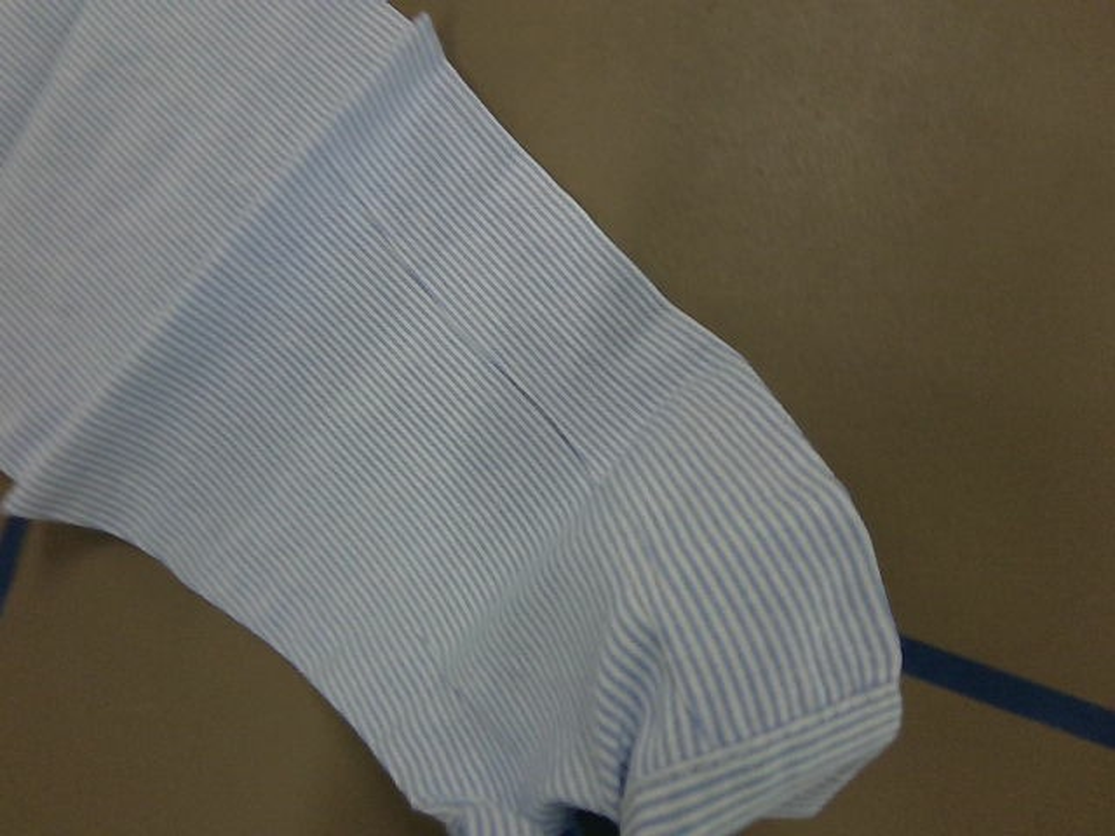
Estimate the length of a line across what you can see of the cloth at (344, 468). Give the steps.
Real size ≈ 17.2 cm
Edge pixels: (206, 597), (600, 232)
Size in pixels = √((600 − 206)² + (597 − 232)²) = 537 px
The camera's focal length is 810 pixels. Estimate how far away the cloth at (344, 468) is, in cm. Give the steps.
Depth = focal length × real size / size in pixels = 810 × 17.2 / 537 = 25.9 cm
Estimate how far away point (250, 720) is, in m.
0.26
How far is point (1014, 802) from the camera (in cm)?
22.9
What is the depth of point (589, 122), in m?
0.27
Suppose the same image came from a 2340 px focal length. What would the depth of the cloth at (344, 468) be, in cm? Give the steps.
Depth = focal length × real size / size in pixels = 2340 × 17.2 / 537 = 74.9 cm
